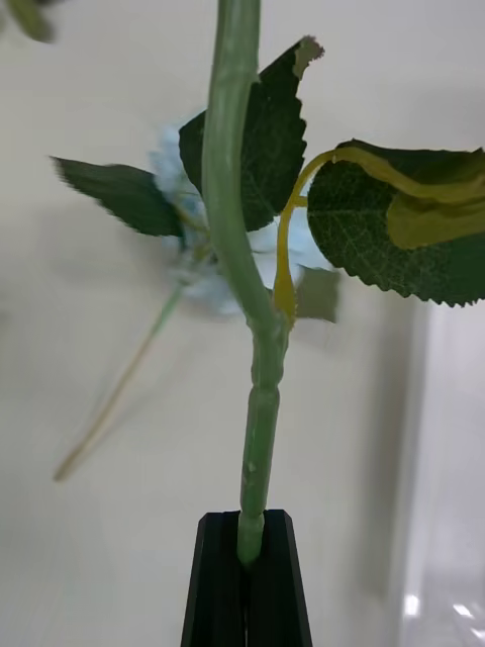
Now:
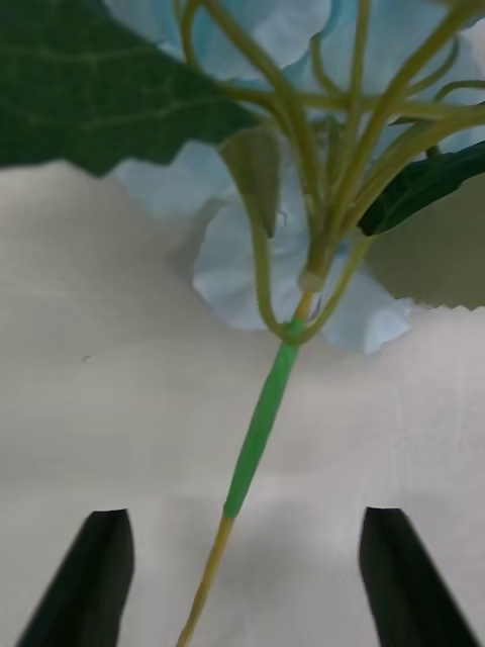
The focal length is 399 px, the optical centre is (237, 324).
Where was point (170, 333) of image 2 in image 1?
[150, 284]
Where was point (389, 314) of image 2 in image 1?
[229, 302]
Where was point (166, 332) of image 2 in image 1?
[149, 283]
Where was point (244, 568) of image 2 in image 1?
[146, 383]
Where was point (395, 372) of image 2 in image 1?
[225, 324]
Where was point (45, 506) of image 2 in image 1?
[82, 334]
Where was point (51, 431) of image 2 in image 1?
[95, 306]
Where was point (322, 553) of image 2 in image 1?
[177, 386]
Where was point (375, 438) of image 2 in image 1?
[210, 347]
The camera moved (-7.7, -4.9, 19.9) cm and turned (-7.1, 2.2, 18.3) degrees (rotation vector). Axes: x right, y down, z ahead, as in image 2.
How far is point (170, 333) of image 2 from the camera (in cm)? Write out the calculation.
In image 1: (150, 284)
Lens distortion: small
With the camera's turn undone = (150, 284) rotated by (7.1, -2.2, -18.3) degrees = (116, 266)
Disparity in y = 266 - 333 = -67 px
Pixels from centre = 266 - 324 = -58 px
Depth = (focal length · move down - pixels from centre · move ahead) / disparity = (399 · (-4.9) - (-58) · 19.9) / (-67) = (-1955.1 - (-1154.2)) / (-67) = -800.9 / (-67) = 12.0 cm
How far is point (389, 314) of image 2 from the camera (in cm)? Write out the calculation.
In image 1: (229, 302)
Lens distortion: small
With the camera's turn undone = (229, 302) rotated by (7.1, -2.2, -18.3) degrees = (199, 259)
Disparity in x = 199 - 389 = -190 px
Pixels from centre = 199 - 237 = -38 px
Depth = (focal length · move right - pixels from centre · move ahead) / disparity = (399 · (-7.7) - (-38) · 19.9) / (-190) = (-3072.3 - (-756.2)) / (-190) = -2316.1 / (-190) = 12.2 cm
